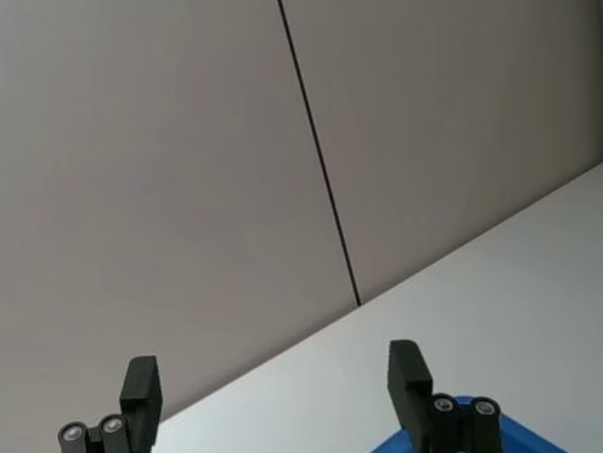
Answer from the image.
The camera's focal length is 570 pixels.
Operator: Report the depth difference of the spot at (529,162) with respect to the spot at (579,284).
(A) 249 mm (B) 164 mm
Robot: (B)
Operator: Report the depth difference of the spot at (433,284) with respect to the spot at (15,343).
(A) 87 mm (B) 187 mm
Robot: (B)
Operator: Report the depth difference of the spot at (418,152) with respect to the spot at (135,172).
(A) 263 mm (B) 165 mm (C) 103 mm
Robot: (B)
Operator: What's the depth of the spot at (348,301) in this frame?
(A) 2841 mm (B) 1339 mm (C) 631 mm
Robot: (C)
